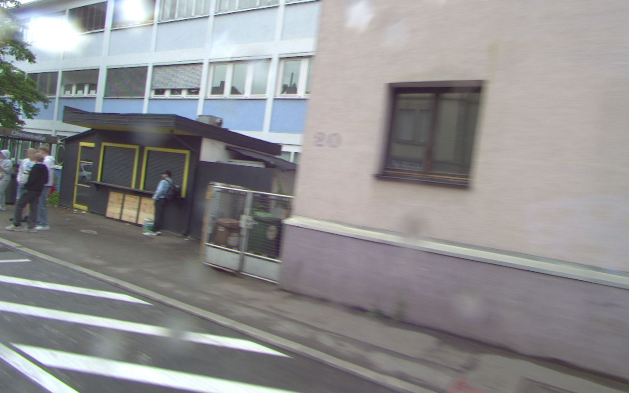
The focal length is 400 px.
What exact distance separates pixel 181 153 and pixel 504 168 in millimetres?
8884

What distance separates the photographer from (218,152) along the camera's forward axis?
37.7 ft

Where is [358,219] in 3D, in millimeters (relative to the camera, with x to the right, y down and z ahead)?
(663, 338, 6013)

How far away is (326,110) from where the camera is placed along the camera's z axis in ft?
21.1

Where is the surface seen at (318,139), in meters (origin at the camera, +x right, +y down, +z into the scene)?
(0.07, -0.87, 6.47)

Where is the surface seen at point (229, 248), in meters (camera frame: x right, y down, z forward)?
(-1.59, 0.96, 7.71)

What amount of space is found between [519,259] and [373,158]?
238 cm

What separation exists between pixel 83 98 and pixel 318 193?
67.4ft

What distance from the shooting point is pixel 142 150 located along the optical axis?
12.3 metres

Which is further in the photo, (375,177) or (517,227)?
(375,177)

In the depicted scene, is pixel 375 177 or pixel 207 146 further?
pixel 207 146

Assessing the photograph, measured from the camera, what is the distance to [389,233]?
568 cm

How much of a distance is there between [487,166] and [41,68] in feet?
90.7

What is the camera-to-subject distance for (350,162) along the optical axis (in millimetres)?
6165

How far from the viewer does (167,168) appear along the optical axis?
11.7 meters

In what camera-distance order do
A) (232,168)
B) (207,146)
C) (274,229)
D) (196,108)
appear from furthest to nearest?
(196,108) > (207,146) > (232,168) > (274,229)

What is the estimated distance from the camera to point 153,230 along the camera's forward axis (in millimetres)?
10687

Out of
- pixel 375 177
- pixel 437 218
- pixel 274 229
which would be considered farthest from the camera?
pixel 274 229

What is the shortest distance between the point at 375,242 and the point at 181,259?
4536mm

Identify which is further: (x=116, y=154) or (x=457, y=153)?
(x=116, y=154)

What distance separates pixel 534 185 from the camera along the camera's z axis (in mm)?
4763

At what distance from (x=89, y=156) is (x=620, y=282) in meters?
16.6

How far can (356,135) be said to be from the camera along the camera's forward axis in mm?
6128
